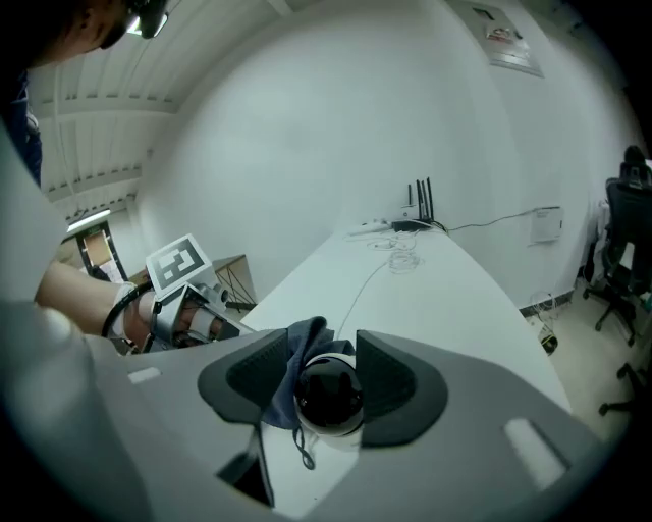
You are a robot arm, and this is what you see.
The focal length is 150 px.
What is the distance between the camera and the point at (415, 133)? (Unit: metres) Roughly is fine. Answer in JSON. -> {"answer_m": 0.64}
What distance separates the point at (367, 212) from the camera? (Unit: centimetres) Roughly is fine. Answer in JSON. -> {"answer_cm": 93}
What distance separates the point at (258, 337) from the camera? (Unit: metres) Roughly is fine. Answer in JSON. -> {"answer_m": 0.08}
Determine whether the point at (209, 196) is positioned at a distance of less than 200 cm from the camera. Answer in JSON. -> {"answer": true}
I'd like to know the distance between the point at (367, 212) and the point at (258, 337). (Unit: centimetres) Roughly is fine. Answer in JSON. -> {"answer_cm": 96}
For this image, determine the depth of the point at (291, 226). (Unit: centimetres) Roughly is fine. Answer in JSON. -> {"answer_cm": 113}
